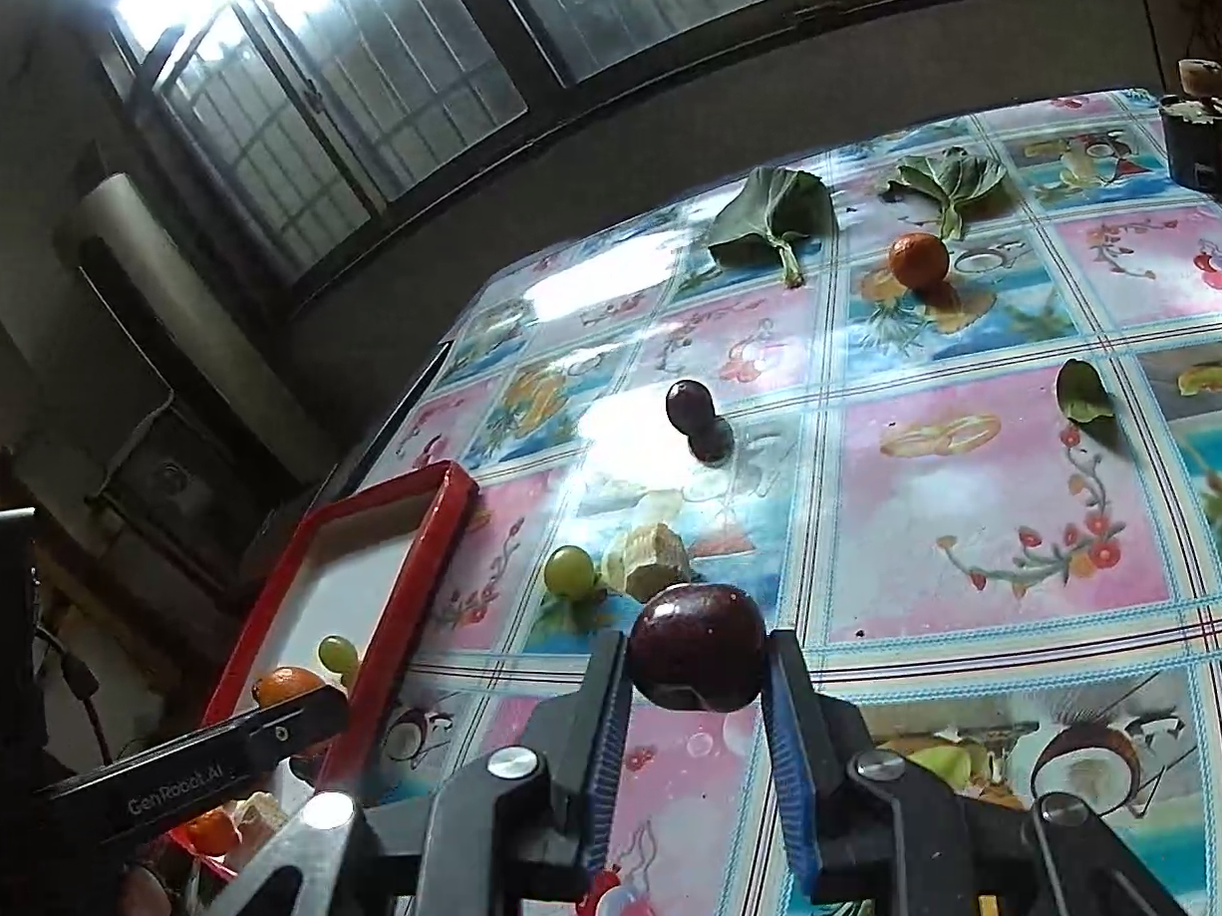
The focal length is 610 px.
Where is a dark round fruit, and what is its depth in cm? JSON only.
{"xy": [696, 647], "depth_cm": 11.1}
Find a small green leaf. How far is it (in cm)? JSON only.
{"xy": [1083, 399], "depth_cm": 21.8}
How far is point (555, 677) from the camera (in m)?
0.253
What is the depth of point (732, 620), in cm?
11.3
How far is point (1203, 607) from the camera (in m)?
0.143
